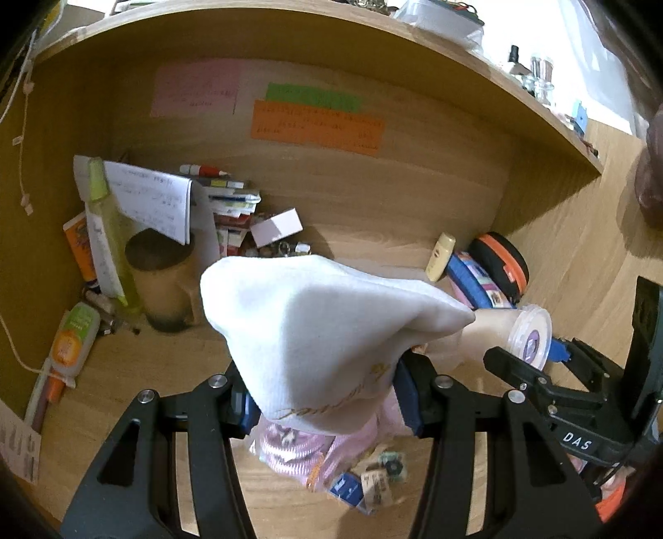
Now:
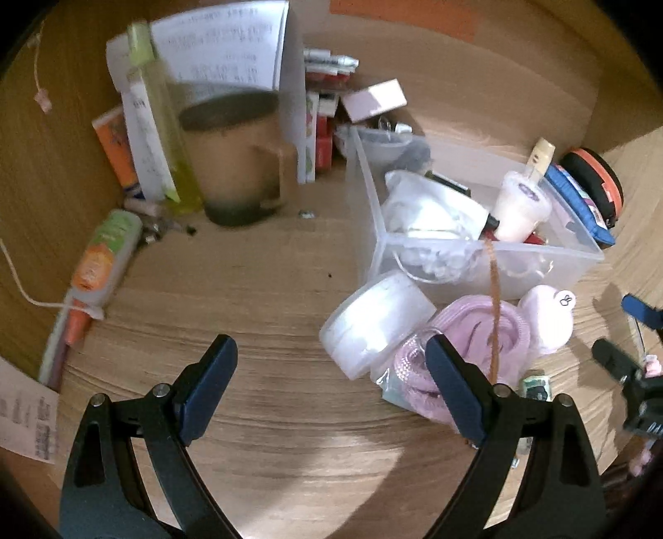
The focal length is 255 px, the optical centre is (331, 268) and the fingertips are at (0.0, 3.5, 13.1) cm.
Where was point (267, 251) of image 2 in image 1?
[189, 354]
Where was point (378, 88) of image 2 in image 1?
[279, 218]
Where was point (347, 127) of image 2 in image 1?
[253, 252]
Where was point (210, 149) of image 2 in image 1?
[146, 281]
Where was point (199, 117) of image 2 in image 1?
[139, 257]
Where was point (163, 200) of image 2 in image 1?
[115, 298]
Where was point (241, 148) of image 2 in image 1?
[167, 283]
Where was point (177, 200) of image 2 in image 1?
[125, 304]
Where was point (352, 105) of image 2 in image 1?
[257, 233]
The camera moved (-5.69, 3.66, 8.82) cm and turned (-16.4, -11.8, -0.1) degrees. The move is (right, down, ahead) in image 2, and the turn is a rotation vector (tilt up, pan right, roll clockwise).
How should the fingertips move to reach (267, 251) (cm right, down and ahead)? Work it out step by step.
Match in image 1: (189, 354)
Lens distortion: too large to triangulate
Depth ≈ 21.8 cm
Right of the camera = (x - centre x) · depth / focal length = (267 - 331) · 21.8 / 255 = -5.5 cm
Down from the camera = (y - centre y) · depth / focal length = (251 - 268) · 21.8 / 255 = -1.5 cm
From the fingertips = (right, down, depth) - fingertips = (-5.5, -1.5, 21.8) - (0.0, 3.5, 13.1) = (-5.5, -5.0, 8.7) cm
Between the fingers? no
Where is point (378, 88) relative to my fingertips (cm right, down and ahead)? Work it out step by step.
Match in image 1: (279, 218)
Lens distortion: too large to triangulate
Depth ≈ 23.5 cm
Right of the camera ≈ 5.3 cm
Down from the camera ≈ -20.5 cm
From the fingertips = (right, down, depth) - fingertips = (5.3, -20.5, 23.5) - (0.0, 3.5, 13.1) = (5.3, -24.0, 10.4) cm
Between the fingers? no
